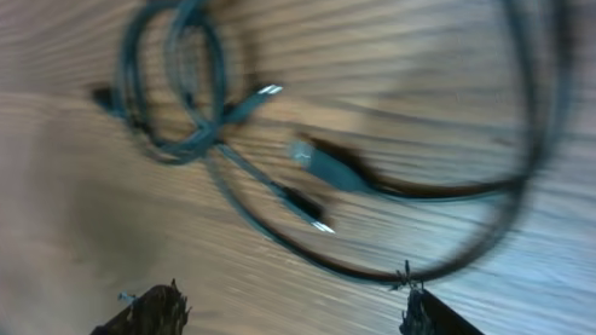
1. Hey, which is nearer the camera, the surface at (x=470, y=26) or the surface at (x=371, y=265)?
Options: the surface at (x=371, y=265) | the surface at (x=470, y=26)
the surface at (x=470, y=26)
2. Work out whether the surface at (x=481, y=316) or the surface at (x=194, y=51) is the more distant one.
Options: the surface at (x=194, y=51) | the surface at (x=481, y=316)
the surface at (x=194, y=51)
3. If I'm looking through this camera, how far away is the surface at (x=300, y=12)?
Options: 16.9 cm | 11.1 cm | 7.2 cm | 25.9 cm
16.9 cm
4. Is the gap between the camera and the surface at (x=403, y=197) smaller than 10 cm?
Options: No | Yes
No
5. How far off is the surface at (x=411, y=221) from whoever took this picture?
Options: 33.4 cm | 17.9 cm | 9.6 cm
17.9 cm
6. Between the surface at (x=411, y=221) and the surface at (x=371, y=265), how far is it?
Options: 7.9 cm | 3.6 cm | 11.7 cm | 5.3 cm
3.6 cm
